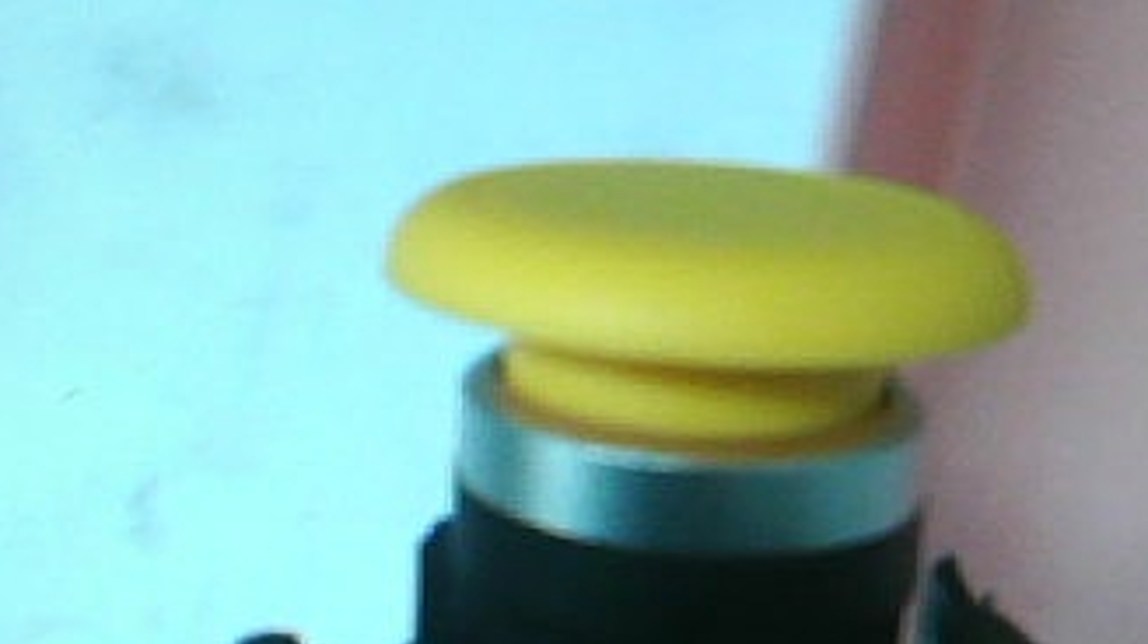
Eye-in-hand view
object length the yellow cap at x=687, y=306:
3.4 cm.
